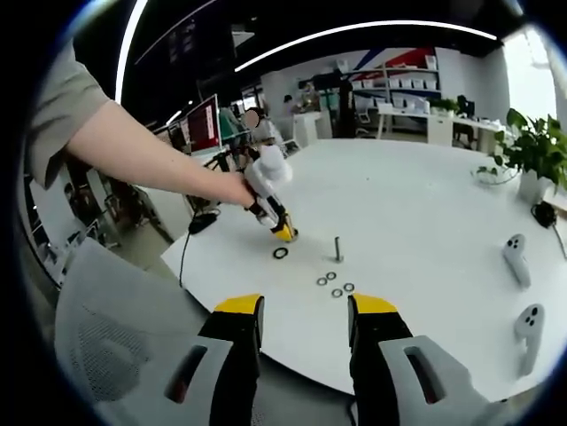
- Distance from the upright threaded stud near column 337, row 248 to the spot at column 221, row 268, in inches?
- about 10.4 inches
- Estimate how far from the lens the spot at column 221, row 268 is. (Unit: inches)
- about 15.5 inches
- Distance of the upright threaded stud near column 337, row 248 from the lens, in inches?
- about 12.9 inches
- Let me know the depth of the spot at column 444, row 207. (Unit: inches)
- about 15.5 inches
